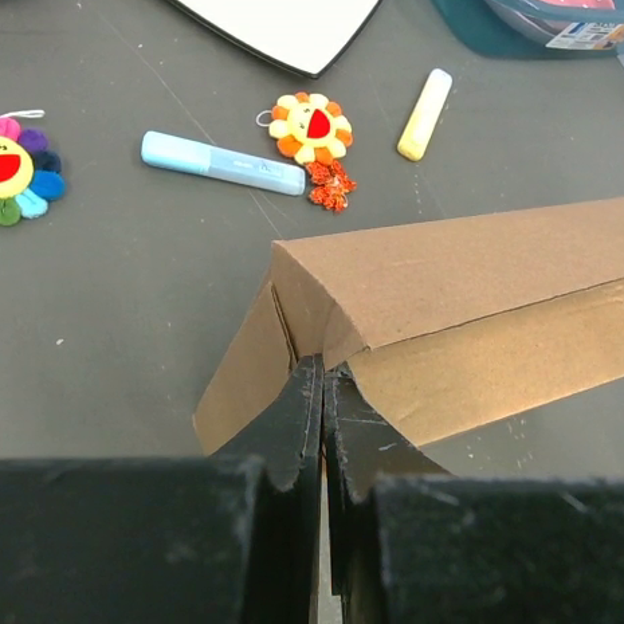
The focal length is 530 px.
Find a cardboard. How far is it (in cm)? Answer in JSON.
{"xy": [377, 307], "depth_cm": 13.3}
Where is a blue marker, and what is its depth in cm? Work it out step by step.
Location: (163, 150)
Opposite edges: (141, 146), (305, 182)
Apparent span = √((305 - 141)² + (182 - 146)²) = 168 px
Physical span ≈ 11.8 cm
Depth = focal length × physical span / apparent span = 530 × 11.8 / 168 = 37.2 cm
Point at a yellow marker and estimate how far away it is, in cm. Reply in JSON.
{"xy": [416, 134], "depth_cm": 45.5}
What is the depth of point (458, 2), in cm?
54.1
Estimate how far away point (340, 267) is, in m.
0.148
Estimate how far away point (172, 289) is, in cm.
34.2
